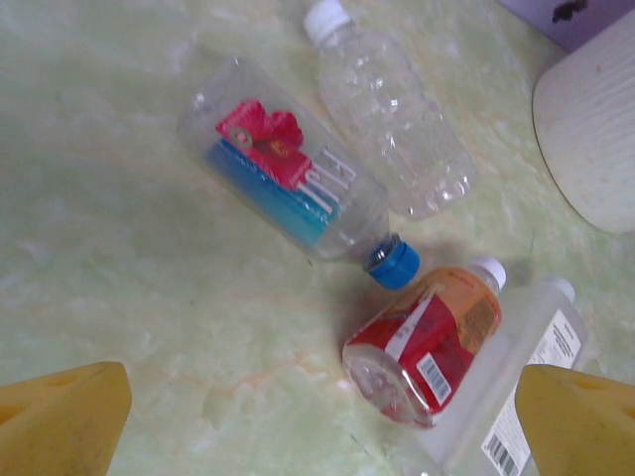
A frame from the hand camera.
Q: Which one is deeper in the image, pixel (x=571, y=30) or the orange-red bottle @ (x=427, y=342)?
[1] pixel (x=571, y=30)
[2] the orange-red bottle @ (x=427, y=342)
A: 1
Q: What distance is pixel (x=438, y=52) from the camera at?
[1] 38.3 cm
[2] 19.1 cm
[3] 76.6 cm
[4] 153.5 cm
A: 1
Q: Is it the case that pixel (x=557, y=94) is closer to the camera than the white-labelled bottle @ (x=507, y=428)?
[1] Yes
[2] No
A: 2
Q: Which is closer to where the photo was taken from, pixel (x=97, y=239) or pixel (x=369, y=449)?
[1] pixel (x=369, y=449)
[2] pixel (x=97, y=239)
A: 2
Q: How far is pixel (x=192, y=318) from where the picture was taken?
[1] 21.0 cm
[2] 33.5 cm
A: 1
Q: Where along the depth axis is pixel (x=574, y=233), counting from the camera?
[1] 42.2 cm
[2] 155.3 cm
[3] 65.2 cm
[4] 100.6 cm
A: 1
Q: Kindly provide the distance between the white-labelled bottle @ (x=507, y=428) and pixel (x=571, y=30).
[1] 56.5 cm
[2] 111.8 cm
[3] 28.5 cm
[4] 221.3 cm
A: 1
